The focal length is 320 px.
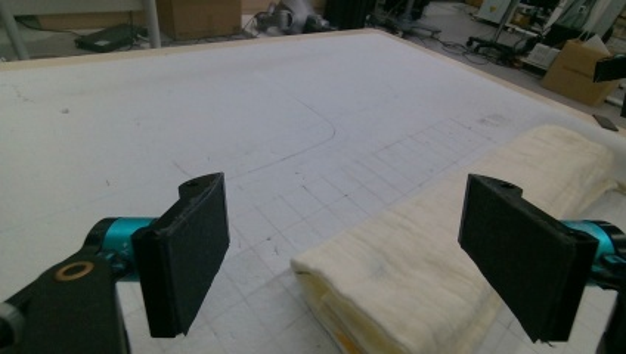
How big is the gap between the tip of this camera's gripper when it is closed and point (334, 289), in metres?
0.05

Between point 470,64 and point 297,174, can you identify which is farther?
point 470,64

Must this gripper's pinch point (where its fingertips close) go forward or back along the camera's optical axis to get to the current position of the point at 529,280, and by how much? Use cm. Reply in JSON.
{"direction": "back", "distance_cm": 4.2}

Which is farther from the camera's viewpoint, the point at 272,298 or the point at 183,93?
the point at 183,93

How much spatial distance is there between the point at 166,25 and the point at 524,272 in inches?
97.73

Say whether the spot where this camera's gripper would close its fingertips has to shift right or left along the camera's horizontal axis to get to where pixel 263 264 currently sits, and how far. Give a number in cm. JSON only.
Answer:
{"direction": "left", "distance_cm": 3.6}

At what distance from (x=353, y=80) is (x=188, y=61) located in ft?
0.65

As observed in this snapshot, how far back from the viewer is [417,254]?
0.520ft

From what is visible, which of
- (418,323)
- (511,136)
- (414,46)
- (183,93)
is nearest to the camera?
(418,323)

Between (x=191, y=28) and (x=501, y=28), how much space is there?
2937mm

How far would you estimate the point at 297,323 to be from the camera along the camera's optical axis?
0.15 meters

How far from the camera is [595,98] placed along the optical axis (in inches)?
93.71

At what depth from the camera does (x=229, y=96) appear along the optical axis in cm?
31.3

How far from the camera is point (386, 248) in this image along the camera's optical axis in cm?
16.0

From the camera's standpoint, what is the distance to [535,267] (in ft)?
0.23

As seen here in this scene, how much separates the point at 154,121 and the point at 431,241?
226 mm

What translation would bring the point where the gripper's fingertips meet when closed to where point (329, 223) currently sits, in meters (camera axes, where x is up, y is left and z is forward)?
(-0.023, -0.001, 0.088)

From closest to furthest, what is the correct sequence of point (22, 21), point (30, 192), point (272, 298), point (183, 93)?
1. point (272, 298)
2. point (30, 192)
3. point (183, 93)
4. point (22, 21)

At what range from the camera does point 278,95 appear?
0.33 metres

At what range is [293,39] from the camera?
50.3 centimetres

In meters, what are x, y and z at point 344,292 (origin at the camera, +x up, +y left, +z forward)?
(-0.049, -0.014, 0.132)

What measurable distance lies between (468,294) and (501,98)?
1.284 ft

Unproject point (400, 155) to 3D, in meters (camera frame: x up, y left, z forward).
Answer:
(0.017, -0.077, 0.277)

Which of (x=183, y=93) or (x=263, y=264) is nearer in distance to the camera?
(x=263, y=264)

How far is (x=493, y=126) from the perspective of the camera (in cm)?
36.0

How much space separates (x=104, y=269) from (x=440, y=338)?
4.70 inches

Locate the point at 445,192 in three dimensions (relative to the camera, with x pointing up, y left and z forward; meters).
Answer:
(-0.011, -0.085, 0.204)
